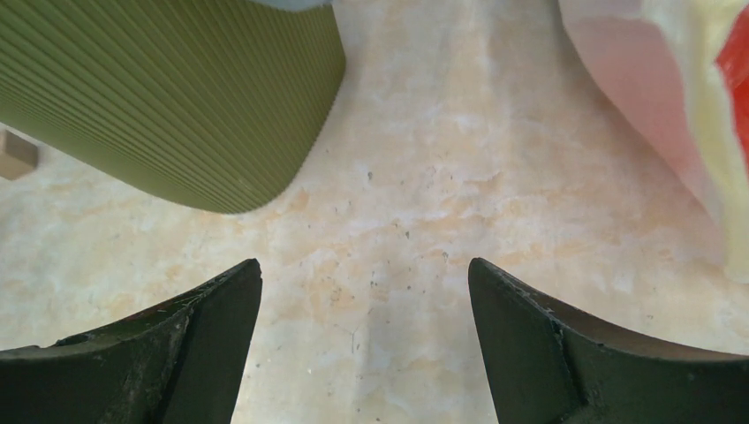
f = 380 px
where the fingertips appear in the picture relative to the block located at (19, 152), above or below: below
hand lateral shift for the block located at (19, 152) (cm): left: 33.5
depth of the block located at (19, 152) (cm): 36.1
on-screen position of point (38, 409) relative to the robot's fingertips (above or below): below
